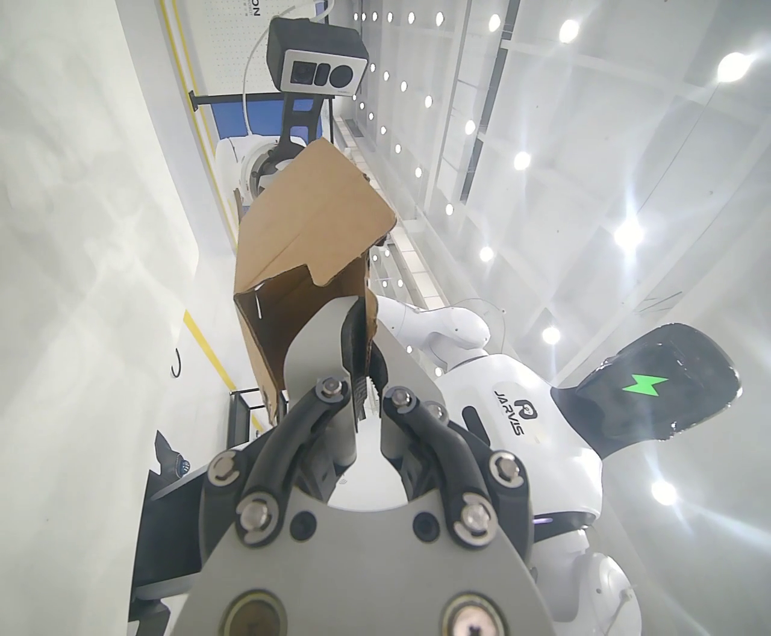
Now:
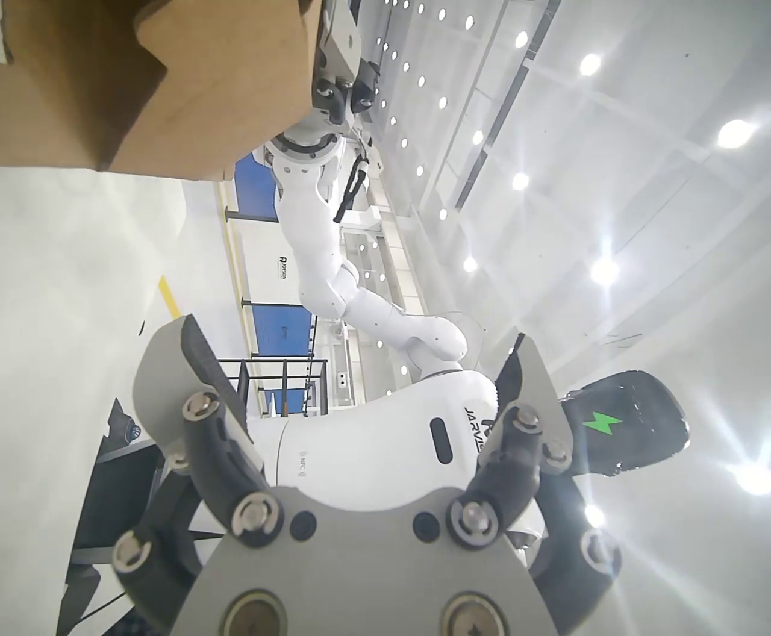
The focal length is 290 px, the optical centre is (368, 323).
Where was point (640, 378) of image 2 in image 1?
[678, 331]
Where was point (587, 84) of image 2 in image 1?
[569, 50]
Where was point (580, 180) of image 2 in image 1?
[584, 147]
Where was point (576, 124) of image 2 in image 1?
[567, 93]
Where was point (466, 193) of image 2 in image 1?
[469, 184]
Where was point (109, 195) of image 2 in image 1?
[124, 245]
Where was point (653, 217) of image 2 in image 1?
[668, 169]
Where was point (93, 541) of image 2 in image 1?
[157, 575]
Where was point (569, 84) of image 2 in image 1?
[551, 54]
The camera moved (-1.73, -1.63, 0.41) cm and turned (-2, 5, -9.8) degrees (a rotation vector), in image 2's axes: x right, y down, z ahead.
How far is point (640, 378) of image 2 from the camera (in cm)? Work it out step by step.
Same point in image 1: (678, 331)
Lens distortion: too large to triangulate
Depth ≈ 46.9 cm
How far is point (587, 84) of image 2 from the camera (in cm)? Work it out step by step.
Same point in image 1: (569, 50)
Lens distortion: too large to triangulate
Depth ≈ 348.7 cm
